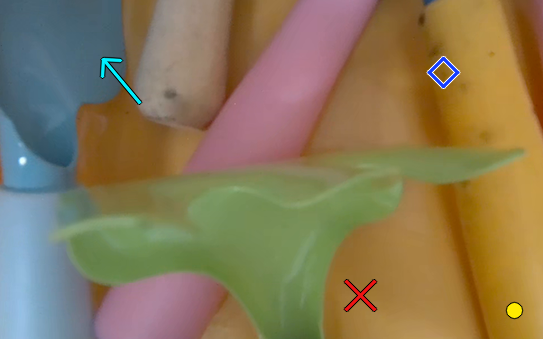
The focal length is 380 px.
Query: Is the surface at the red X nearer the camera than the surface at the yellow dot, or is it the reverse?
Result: surface at the yellow dot
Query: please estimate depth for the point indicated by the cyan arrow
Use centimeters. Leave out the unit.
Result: 10.2
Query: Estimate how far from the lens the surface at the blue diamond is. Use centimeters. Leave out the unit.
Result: 8.4
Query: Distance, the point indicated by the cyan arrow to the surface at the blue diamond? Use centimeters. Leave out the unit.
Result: 8.4
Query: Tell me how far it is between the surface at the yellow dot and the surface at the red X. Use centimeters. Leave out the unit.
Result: 3.9
